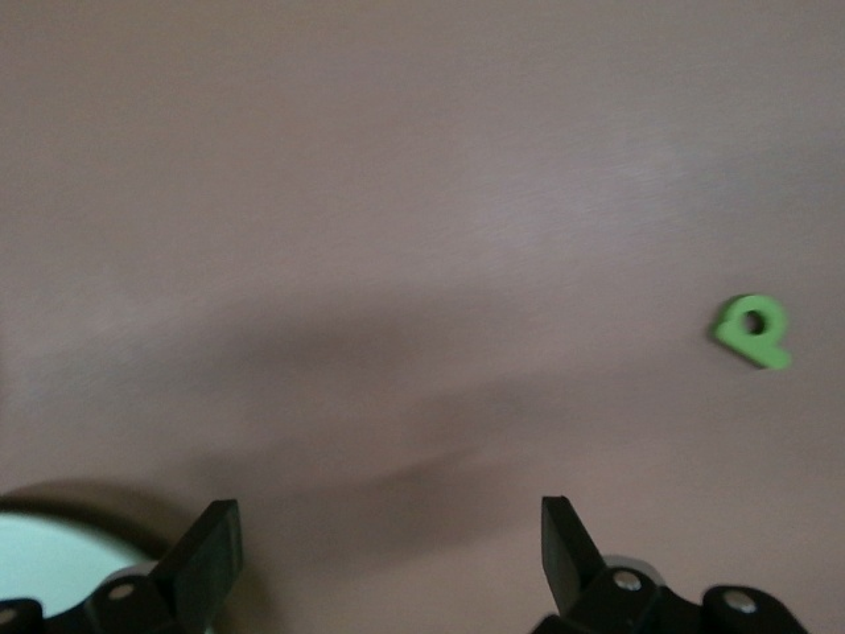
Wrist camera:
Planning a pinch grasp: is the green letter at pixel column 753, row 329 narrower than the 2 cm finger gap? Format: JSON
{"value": false}

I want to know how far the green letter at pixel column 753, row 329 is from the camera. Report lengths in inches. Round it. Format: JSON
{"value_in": 9}

